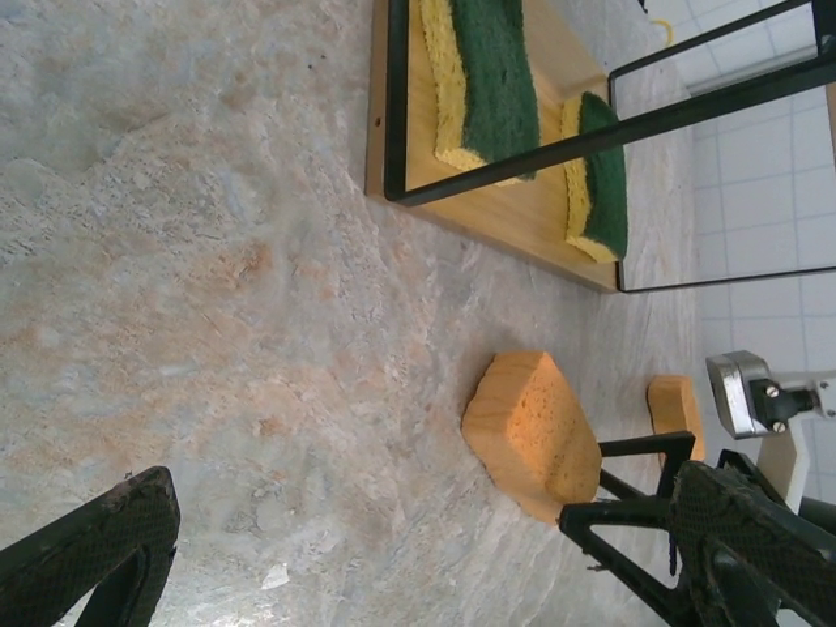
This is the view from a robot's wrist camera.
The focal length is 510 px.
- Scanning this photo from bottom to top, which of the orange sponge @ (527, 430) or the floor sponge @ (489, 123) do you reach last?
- The floor sponge
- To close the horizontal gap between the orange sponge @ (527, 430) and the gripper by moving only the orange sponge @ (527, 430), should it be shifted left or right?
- Left
